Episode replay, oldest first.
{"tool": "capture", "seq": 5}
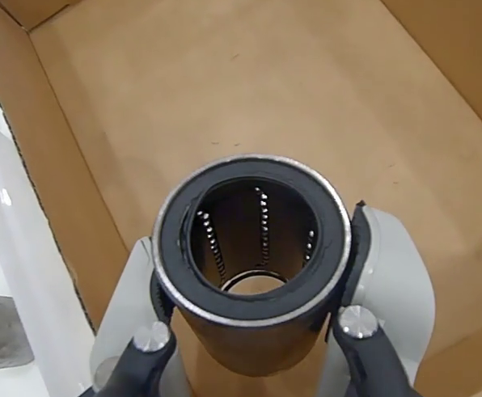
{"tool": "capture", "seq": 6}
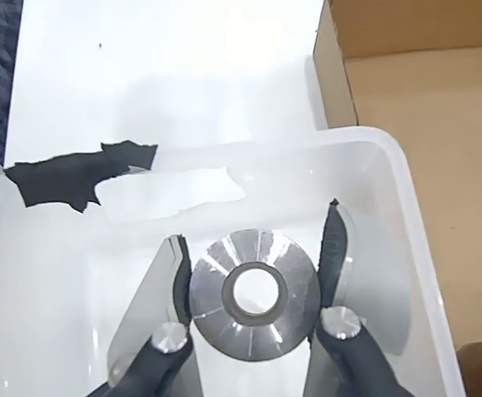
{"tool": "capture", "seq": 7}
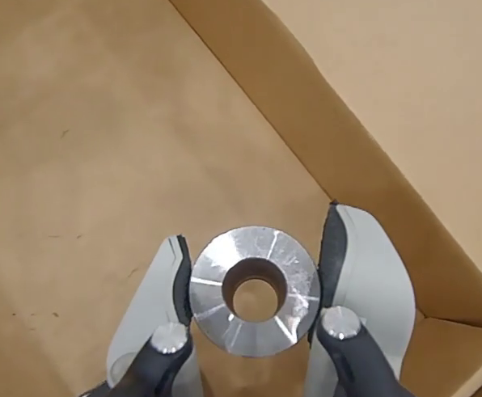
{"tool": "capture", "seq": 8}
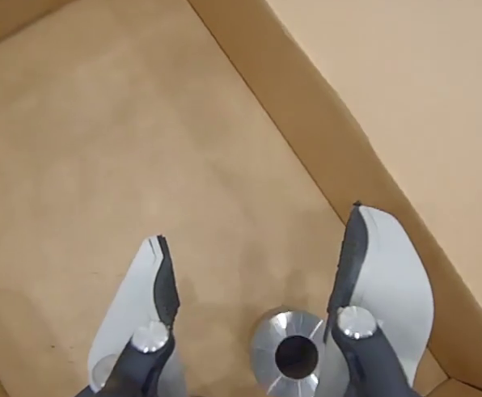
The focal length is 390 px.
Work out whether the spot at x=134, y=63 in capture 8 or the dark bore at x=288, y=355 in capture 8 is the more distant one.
spot at x=134, y=63 in capture 8
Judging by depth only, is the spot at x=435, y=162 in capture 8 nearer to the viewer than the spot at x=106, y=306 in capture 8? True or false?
true
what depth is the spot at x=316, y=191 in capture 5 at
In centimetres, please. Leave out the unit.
10.9
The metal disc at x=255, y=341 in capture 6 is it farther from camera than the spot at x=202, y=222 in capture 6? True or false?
false
